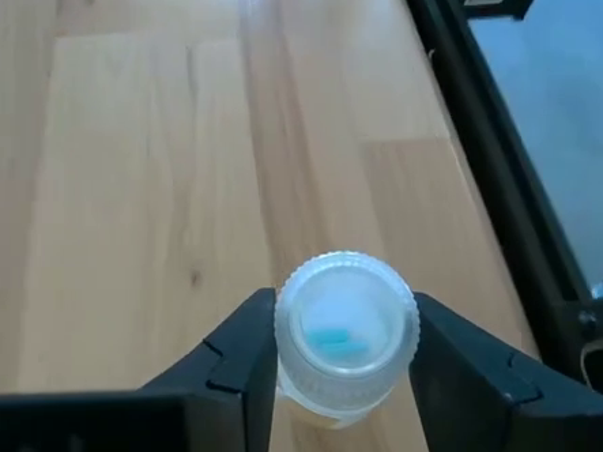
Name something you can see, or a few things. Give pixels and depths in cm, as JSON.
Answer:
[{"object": "bottle", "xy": [345, 336], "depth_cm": 9.5}]

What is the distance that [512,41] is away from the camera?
1384 millimetres

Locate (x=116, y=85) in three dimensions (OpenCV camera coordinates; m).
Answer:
(-0.090, -0.069, 0.217)

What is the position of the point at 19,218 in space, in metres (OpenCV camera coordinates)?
(-0.117, -0.003, 0.183)

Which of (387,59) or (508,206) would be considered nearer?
(508,206)

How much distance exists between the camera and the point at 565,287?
0.173 m

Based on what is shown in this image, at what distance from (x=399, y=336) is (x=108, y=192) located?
0.478ft

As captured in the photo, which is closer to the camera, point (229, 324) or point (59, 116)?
point (229, 324)

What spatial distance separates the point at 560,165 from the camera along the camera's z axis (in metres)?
1.174

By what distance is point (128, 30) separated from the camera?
233 millimetres

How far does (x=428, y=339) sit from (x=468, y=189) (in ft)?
0.432

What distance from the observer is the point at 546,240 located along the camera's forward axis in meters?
0.182

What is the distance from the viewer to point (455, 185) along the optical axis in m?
0.197

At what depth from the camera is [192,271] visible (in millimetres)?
174

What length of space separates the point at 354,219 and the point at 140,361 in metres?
0.100

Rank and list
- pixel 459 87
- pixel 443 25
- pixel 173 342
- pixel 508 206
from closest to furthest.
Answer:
pixel 173 342, pixel 508 206, pixel 459 87, pixel 443 25

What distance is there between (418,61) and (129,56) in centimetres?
14.9

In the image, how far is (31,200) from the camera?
7.34 inches
